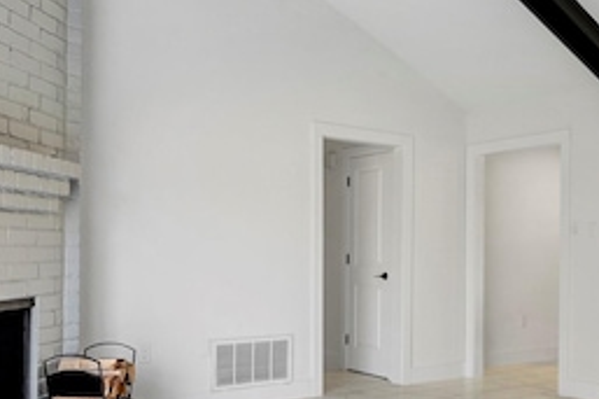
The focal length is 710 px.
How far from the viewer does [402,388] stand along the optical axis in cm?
581

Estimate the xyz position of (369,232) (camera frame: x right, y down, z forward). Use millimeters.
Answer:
(645, 306, 6435)

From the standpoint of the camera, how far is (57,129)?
167 inches

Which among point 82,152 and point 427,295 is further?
point 427,295

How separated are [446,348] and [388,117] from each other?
2111 mm

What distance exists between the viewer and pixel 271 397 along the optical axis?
5258 mm

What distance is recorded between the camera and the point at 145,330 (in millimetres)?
4719

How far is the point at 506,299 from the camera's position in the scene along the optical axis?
7215 millimetres

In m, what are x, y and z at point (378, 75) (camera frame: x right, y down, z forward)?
(0.67, -1.02, 6.00)

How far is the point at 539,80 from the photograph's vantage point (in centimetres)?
566

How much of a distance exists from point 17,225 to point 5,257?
0.64ft

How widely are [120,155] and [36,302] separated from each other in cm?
116

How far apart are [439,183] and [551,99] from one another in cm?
117

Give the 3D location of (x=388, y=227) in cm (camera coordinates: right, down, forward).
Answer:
(79, 26, 623)

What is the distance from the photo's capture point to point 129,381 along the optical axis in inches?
160

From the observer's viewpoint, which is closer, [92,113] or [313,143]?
[92,113]

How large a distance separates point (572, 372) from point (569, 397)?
0.68 feet

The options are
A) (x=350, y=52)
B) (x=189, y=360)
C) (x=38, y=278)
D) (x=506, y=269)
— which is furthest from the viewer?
(x=506, y=269)

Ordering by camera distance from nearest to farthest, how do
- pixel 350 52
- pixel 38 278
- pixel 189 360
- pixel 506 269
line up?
pixel 38 278 → pixel 189 360 → pixel 350 52 → pixel 506 269

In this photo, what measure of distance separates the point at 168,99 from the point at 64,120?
2.73 ft

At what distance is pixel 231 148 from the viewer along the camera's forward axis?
519 centimetres

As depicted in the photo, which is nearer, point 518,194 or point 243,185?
point 243,185

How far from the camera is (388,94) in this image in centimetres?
604
